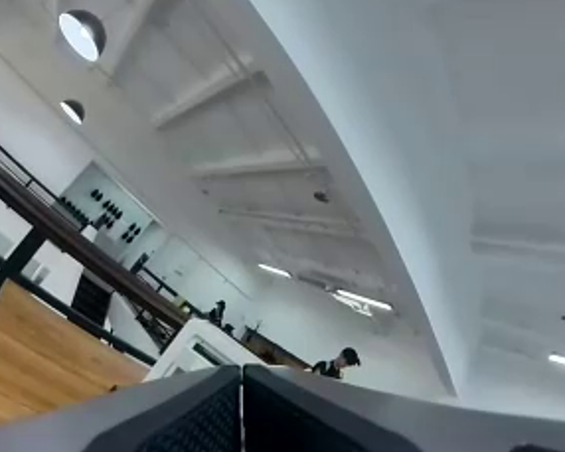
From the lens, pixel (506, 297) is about 391.1 cm away.
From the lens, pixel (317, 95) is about 137.7 cm away.
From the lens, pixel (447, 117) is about 257.1 cm away.
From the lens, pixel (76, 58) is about 445.8 cm away.
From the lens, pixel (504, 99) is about 217.9 cm away.
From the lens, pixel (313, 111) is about 144.7 cm away.
